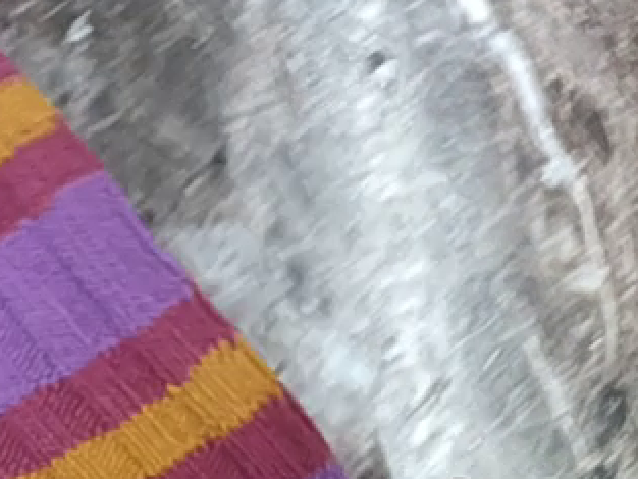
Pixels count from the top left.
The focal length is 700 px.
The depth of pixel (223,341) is 0.10 meters.
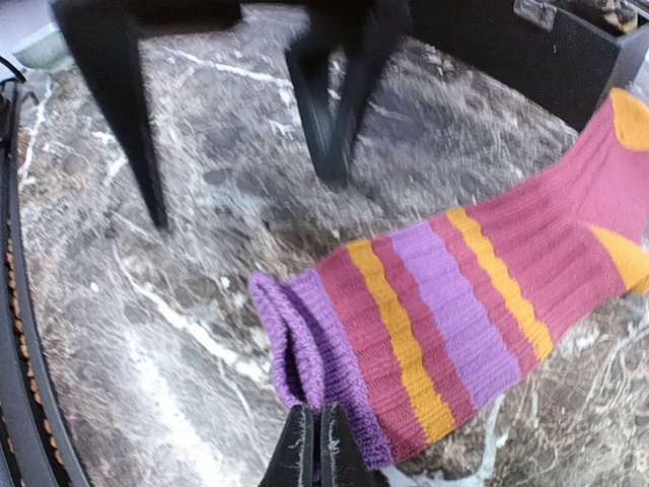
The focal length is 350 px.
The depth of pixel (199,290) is 0.14 meters.
